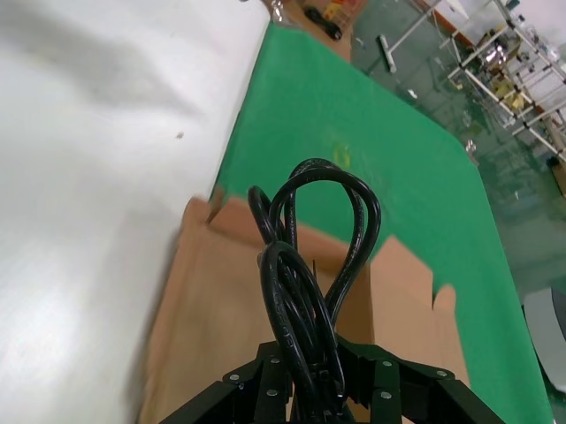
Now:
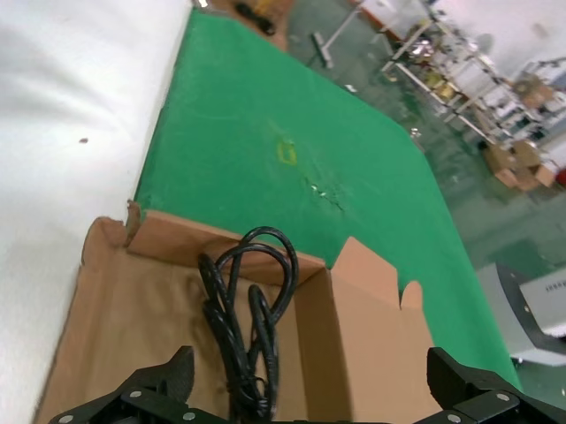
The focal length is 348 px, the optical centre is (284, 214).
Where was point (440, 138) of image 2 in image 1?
[506, 150]
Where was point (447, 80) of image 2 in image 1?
[519, 90]
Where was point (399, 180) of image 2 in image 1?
[447, 191]
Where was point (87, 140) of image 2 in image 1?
[181, 135]
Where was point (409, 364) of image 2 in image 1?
[434, 357]
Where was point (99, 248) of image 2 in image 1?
[191, 221]
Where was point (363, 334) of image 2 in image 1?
[393, 321]
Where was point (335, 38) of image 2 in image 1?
[402, 41]
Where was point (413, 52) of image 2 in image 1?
[485, 59]
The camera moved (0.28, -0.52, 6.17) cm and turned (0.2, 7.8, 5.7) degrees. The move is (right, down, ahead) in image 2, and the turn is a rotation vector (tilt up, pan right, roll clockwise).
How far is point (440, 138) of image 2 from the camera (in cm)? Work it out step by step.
In image 1: (506, 150)
Lens distortion: small
With the camera's turn undone = (506, 150) rotated by (-0.2, -7.8, -5.7) degrees = (438, 138)
Parallax in x = 438 - 440 = -2 px, too small to triangulate
Depth ~ 397.7 cm
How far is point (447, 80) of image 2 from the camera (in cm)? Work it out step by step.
In image 1: (519, 90)
Lens distortion: small
With the camera's turn undone = (519, 90) rotated by (-0.2, -7.8, -5.7) degrees = (443, 82)
Parallax in x = 443 - 447 = -4 px, too small to triangulate
Depth ~ 428.4 cm
